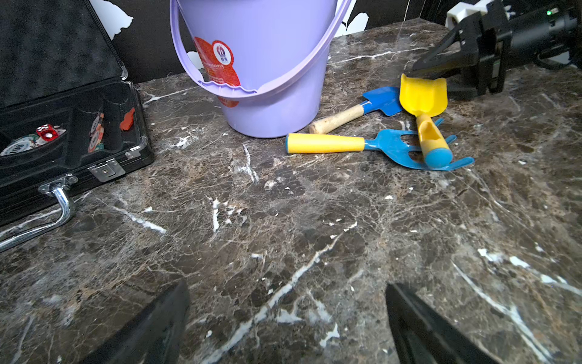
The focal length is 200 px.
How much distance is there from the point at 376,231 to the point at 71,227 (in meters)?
0.33

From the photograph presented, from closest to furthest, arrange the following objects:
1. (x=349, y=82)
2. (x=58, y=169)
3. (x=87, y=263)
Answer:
(x=87, y=263)
(x=58, y=169)
(x=349, y=82)

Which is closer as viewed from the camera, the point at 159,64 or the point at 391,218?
the point at 391,218

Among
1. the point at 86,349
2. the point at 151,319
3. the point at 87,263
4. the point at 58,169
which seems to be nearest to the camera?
the point at 151,319

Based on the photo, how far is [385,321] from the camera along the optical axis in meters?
0.16

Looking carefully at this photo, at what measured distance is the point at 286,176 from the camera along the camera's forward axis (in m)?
0.26

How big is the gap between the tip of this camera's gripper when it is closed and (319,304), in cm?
9.2

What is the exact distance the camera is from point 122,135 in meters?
0.31

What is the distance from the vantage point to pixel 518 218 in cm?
20.5

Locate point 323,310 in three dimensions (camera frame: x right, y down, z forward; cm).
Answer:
(3.1, 10.2, 16.5)

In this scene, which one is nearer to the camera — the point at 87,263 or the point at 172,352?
the point at 172,352

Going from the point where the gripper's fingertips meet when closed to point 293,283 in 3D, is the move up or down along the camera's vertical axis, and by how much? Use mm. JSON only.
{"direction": "down", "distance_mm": 37}

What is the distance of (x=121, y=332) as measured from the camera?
6.7 cm

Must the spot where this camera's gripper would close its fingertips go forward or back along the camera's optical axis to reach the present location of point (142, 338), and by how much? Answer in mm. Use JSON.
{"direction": "back", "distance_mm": 29}

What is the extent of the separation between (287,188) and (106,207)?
21.5cm

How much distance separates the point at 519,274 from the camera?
0.17 m

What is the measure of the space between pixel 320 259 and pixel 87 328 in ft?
0.66

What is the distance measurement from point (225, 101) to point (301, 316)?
0.24m

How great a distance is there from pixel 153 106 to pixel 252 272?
355mm

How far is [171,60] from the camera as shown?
1.539 ft

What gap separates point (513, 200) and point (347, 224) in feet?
0.59

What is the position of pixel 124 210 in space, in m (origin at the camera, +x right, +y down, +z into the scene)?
(-0.189, 0.037, 0.238)

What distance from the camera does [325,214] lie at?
220 millimetres

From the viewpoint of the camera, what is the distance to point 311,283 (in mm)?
178

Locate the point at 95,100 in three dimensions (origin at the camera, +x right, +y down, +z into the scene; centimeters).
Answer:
(-33.3, -12.4, 35.5)

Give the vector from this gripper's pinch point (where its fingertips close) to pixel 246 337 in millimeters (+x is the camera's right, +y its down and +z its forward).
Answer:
(-30, 66, 62)

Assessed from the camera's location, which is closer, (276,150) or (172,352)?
(172,352)
